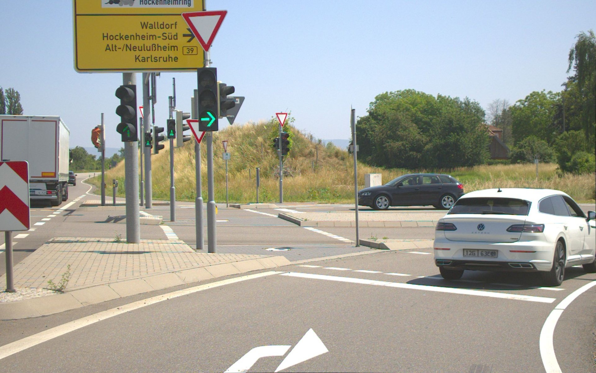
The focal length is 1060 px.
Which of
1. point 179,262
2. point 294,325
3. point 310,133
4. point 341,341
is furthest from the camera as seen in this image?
point 310,133

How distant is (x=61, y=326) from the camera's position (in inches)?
422

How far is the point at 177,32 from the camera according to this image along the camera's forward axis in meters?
21.5

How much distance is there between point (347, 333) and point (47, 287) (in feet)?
13.2

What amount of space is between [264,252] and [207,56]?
4.11m

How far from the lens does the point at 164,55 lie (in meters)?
21.5

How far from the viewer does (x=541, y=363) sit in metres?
8.83

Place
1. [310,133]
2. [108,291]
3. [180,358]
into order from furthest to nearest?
1. [310,133]
2. [108,291]
3. [180,358]

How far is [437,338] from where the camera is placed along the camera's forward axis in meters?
10.2

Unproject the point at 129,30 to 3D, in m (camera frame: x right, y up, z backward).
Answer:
(-3.34, 3.03, -21.34)

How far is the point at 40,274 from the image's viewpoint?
14.2 metres

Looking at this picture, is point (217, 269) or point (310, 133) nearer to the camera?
point (217, 269)

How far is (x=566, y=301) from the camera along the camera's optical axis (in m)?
13.9

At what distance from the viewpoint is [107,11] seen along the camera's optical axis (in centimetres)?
2125

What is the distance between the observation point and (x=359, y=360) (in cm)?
885

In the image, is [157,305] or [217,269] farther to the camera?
[217,269]

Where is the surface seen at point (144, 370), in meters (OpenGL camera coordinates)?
(-1.19, -1.45, -8.31)

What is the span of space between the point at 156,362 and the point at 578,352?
145 inches

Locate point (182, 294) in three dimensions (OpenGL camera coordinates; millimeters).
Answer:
(-1466, -1425, -13691)

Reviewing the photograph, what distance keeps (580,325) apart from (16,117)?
3757cm

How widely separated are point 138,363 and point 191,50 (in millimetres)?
13585

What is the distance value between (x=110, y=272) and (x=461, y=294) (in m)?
4.85

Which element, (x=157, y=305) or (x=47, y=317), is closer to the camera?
(x=47, y=317)
